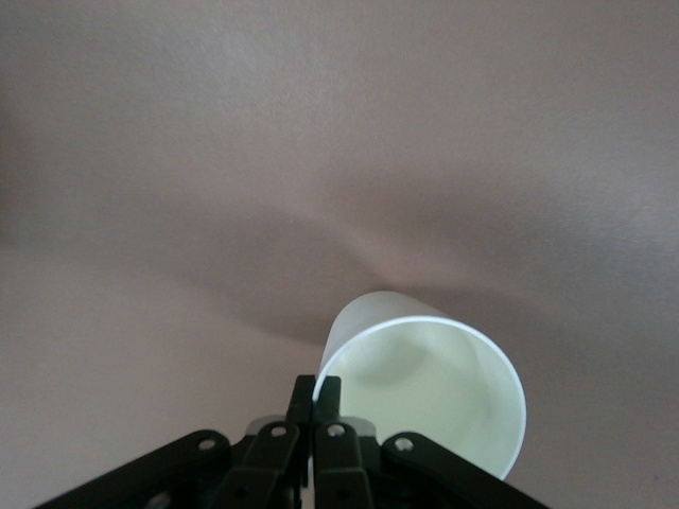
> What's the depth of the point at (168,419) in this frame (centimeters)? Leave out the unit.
28.7
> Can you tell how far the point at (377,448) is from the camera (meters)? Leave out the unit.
0.119
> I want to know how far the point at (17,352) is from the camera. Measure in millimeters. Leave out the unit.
282
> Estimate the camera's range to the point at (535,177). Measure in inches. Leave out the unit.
8.7
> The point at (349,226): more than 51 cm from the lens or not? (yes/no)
no
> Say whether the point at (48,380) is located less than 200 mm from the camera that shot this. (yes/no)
no
